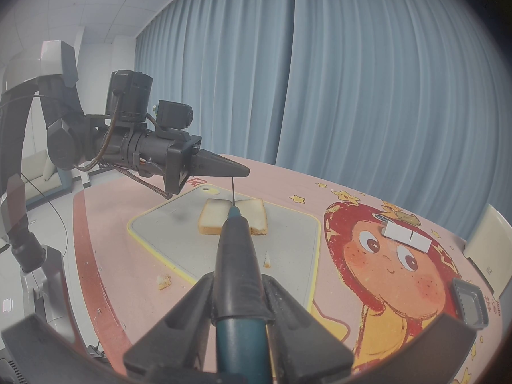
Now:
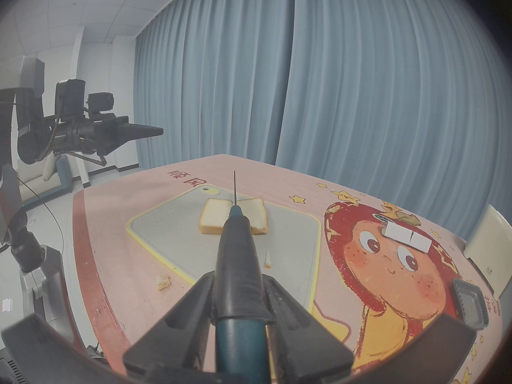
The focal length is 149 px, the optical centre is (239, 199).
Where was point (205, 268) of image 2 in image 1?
[205, 267]
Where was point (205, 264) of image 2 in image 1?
[205, 263]
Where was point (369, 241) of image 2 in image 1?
[369, 240]
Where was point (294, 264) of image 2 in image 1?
[294, 263]
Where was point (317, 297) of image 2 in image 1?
[316, 297]
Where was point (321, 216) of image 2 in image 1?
[320, 216]
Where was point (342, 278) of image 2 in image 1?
[341, 278]
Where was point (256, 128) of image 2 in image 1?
[256, 128]
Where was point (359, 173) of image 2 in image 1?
[359, 173]
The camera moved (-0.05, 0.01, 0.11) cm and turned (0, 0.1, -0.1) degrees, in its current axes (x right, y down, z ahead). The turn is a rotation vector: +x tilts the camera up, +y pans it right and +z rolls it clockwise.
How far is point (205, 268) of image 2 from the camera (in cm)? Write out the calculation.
Match in image 1: (205, 267)
Lens distortion: small
Without the rotation = (205, 267) rotated by (0, -0.1, 0.1) degrees = (205, 267)
Shift in y = 267 - 268 = -1 px, too small to triangulate
Depth by eye ≈ 14.5 cm
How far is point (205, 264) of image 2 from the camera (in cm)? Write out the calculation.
Match in image 1: (205, 263)
Lens distortion: small
Without the rotation = (205, 263) rotated by (0, -0.1, 0.1) degrees = (205, 263)
Shift in y = 263 - 264 = -1 px, too small to triangulate
Depth by eye ≈ 15.0 cm
